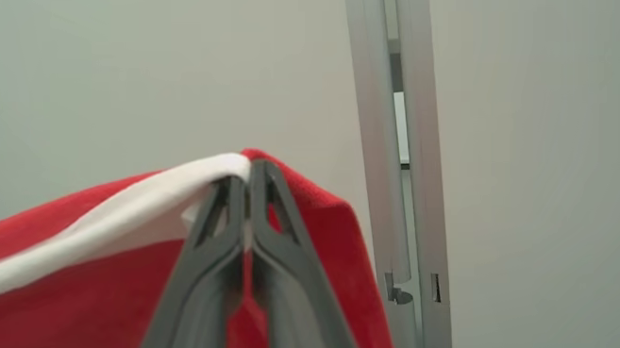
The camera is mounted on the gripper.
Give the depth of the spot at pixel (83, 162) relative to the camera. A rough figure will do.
59 centimetres
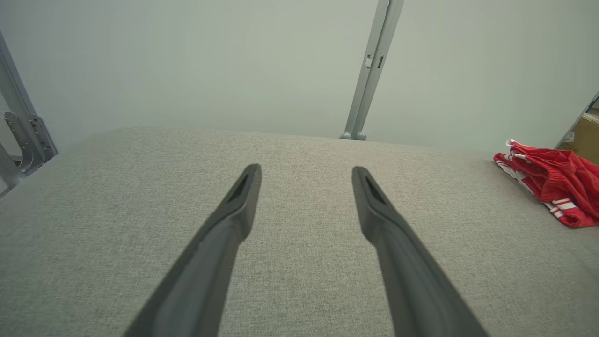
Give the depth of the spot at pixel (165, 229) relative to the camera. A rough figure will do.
24 centimetres
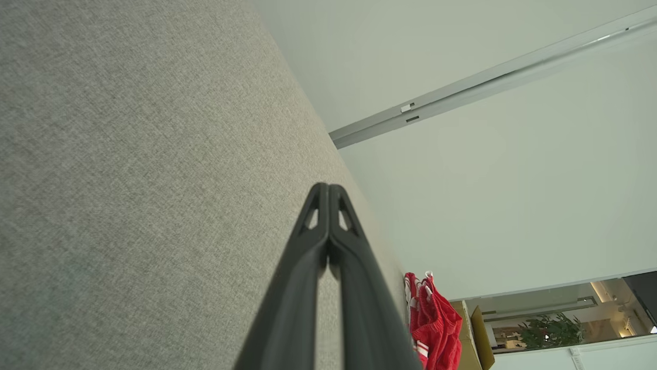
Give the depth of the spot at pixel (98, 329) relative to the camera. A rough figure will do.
13 centimetres
